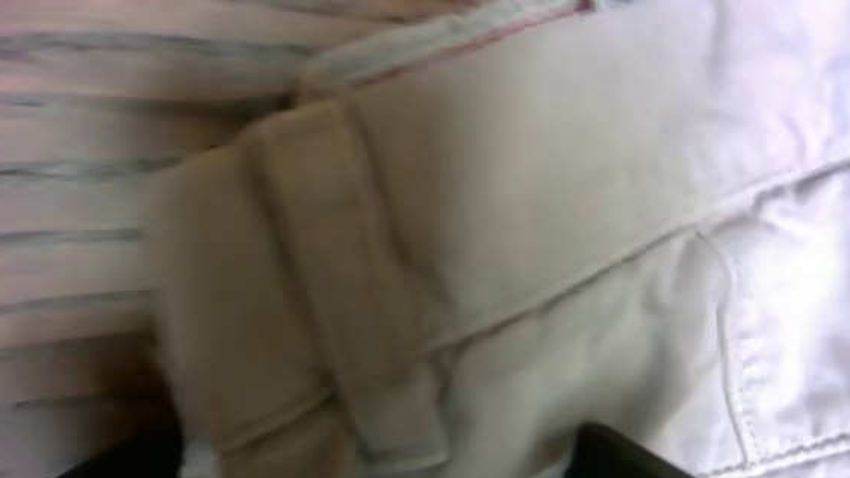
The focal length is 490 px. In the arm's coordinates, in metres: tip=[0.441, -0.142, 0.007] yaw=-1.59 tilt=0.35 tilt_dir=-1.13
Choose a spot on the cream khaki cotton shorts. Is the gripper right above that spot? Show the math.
Cream khaki cotton shorts: at (782, 303)
Spot straight below the gripper: (374, 450)
Error right in the image ≈ 0.070 m
Error up in the image ≈ 0.030 m
Image right, in the arm's axes = (cos(yaw), sin(yaw)) = (cos(-1.59), sin(-1.59)) = (-0.019, -1.000)
Image up, in the arm's axes = (-sin(yaw), cos(yaw)) = (1.000, -0.019)
Move = error right · image right + error up · image up = 0.070 · (-0.019, -1.000) + 0.030 · (1.000, -0.019) = (0.029, -0.071) m
Target = tip + move = (0.441, -0.142) + (0.029, -0.071) = (0.470, -0.213) m
Length of the move = √(0.029² + (-0.071)²) = 0.077 m
Lined up (within 0.02 m)? 0.077 ≥ 0.02, so no
